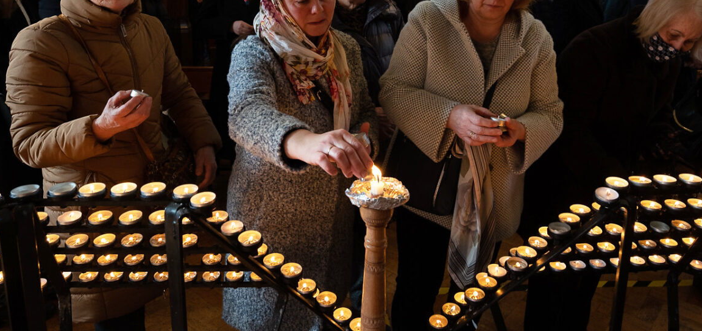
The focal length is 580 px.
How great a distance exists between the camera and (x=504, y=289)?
4.45 ft

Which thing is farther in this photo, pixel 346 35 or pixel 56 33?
pixel 346 35

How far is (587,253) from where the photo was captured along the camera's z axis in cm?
134

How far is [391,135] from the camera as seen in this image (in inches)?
92.5

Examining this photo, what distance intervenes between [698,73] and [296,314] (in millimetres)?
3136

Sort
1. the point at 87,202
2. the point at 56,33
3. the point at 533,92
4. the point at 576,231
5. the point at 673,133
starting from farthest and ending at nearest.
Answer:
the point at 673,133 > the point at 533,92 > the point at 56,33 > the point at 576,231 > the point at 87,202

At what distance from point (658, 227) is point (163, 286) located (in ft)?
3.52

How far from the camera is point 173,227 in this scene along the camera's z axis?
1.06 m

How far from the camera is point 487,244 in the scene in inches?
78.4

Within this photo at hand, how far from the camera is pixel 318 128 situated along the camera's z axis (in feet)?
5.75

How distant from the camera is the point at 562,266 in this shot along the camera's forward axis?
145 centimetres

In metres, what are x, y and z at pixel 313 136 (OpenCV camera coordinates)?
(-0.08, -0.06, 1.26)

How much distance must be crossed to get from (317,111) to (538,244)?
76 cm

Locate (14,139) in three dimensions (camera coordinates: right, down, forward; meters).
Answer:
(-0.90, -0.07, 1.59)

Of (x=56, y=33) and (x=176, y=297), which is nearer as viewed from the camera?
(x=176, y=297)

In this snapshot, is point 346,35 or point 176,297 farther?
point 346,35

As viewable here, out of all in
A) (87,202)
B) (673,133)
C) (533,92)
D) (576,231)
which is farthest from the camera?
(673,133)

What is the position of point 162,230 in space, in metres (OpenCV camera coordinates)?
(-0.36, 0.12, 1.12)

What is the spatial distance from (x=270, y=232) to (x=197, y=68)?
2.31 metres

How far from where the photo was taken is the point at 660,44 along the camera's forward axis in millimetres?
1979

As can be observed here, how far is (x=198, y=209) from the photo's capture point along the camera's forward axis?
105 centimetres

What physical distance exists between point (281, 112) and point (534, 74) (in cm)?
93

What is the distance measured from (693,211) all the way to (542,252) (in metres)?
0.37
